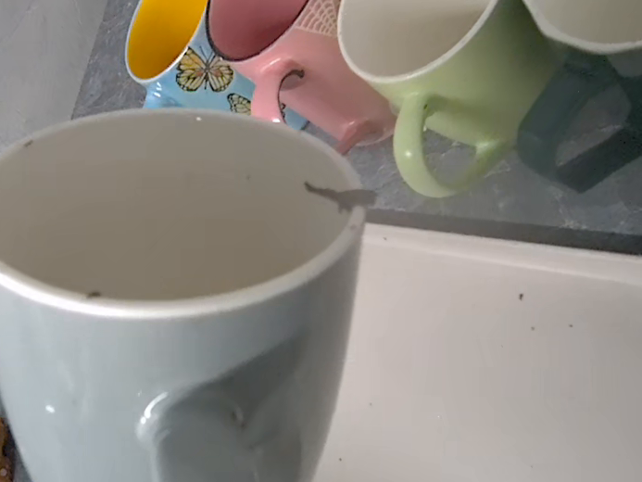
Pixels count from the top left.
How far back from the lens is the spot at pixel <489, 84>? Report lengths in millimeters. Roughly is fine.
about 279 mm

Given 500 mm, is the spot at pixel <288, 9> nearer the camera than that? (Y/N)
Y

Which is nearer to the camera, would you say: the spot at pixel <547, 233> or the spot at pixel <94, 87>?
the spot at pixel <547, 233>

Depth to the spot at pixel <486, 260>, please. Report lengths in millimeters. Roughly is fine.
about 336 mm

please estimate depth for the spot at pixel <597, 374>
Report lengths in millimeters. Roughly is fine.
about 293 mm

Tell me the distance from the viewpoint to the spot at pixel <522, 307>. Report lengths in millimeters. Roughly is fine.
about 319 mm

